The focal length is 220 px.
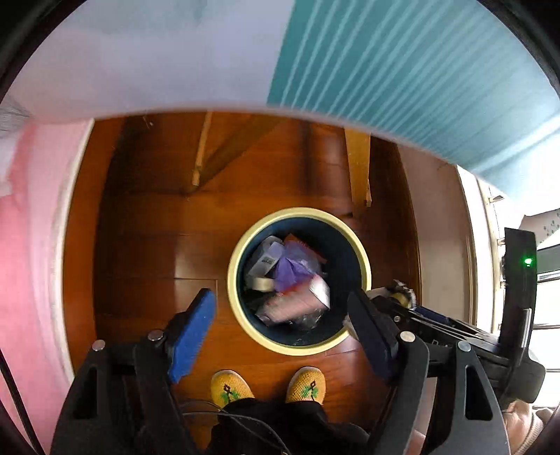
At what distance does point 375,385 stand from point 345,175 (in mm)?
734

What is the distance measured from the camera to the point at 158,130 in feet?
1.879

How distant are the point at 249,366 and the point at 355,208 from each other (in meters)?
0.562

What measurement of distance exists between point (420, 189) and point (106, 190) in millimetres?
995

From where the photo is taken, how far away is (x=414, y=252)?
1.975 feet

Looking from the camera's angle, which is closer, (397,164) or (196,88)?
(196,88)

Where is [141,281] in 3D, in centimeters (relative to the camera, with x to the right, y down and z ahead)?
(-37.5, 12.4, 49.3)

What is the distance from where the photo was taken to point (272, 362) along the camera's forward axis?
52.6 centimetres

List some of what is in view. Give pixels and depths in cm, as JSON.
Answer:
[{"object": "bin", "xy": [364, 266], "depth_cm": 35.1}, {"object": "wooden floor", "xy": [147, 252], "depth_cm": 51.0}, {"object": "table", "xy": [403, 70], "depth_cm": 4.0}]

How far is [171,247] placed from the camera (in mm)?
527

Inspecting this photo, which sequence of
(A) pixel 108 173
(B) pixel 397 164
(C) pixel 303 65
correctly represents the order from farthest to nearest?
(B) pixel 397 164
(A) pixel 108 173
(C) pixel 303 65

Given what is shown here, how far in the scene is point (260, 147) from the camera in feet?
2.058

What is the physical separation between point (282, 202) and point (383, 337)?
21.89 inches

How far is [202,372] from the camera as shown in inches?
18.88

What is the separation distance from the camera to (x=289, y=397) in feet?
1.547

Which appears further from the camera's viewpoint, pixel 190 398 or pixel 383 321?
pixel 190 398

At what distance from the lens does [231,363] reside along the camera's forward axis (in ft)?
1.651

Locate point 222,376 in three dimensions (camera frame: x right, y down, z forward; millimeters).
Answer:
(-149, 366, 465)
